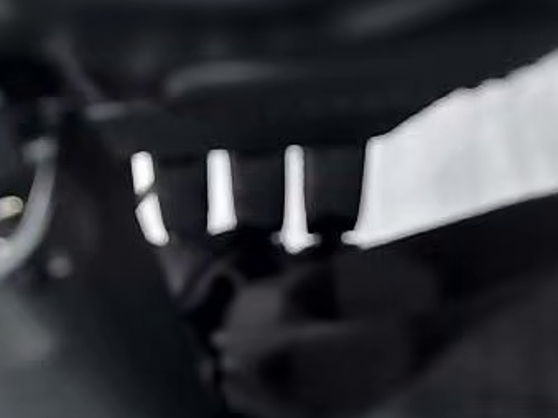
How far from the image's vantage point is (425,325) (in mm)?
82

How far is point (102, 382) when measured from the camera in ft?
0.198

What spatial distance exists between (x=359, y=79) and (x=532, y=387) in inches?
2.18

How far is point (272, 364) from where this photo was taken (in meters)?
0.082

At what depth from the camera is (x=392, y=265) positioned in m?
0.088

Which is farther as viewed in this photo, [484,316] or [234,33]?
[484,316]

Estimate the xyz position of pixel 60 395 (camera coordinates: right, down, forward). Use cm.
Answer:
(-2.7, 2.3, 5.8)

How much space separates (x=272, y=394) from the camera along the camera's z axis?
0.079 metres

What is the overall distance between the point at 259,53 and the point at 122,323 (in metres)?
0.037

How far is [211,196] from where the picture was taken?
0.427 feet

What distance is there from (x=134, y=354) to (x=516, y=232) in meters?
0.066

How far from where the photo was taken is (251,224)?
123 mm

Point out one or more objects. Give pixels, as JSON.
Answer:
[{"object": "black cloth", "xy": [433, 377]}]

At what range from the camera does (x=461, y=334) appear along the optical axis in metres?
0.080

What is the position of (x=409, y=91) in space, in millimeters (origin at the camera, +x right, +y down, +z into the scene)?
(16, -15, 66)

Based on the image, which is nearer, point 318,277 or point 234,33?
point 234,33

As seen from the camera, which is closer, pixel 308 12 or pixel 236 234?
pixel 308 12

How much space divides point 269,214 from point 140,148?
5.7 centimetres
